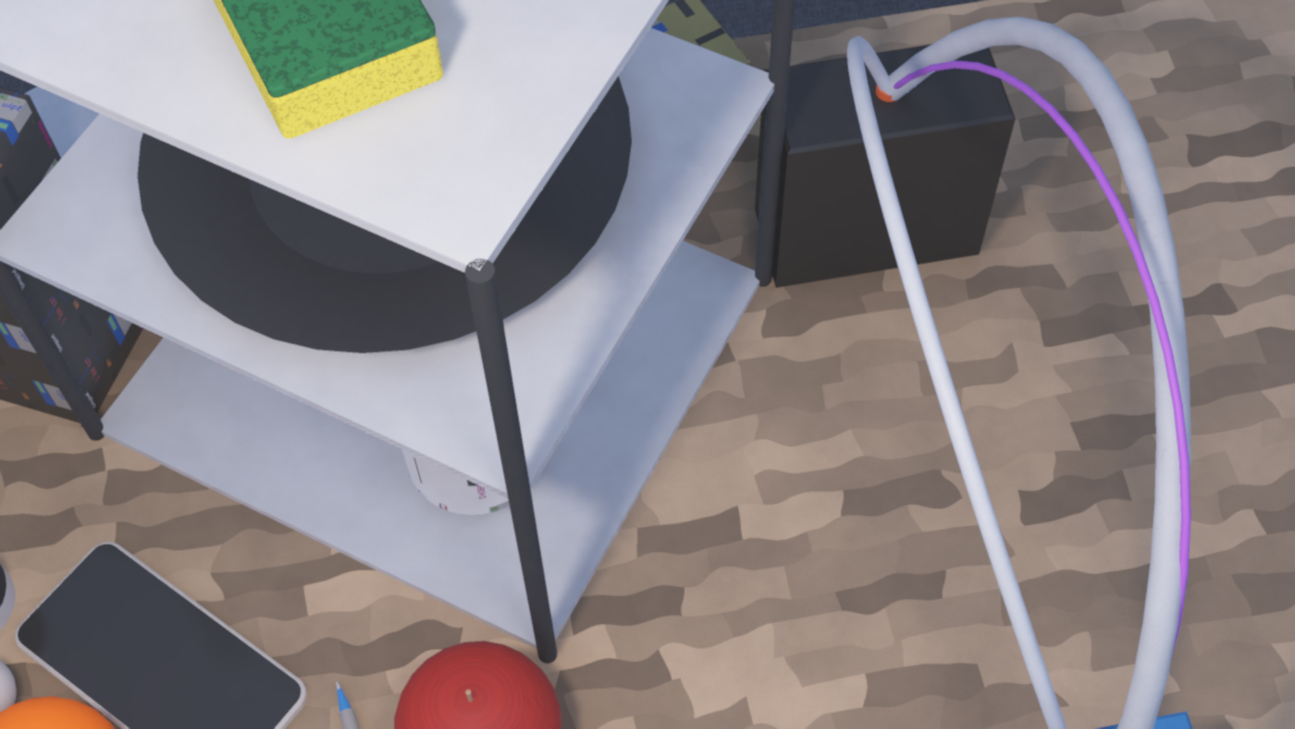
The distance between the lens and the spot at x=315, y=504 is 38.2 inches.
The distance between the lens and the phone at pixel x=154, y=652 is 36.4 inches.
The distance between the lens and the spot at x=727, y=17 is 87.1 inches.
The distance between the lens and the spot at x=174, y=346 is 40.4 inches.
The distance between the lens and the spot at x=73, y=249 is 33.1 inches.
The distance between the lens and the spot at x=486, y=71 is 25.8 inches.
